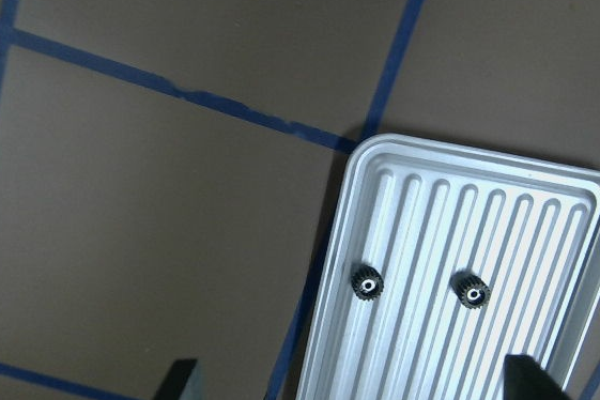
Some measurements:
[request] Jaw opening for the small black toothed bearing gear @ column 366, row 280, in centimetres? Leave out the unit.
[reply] 2.2
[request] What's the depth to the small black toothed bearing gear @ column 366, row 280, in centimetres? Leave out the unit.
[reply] 34.3
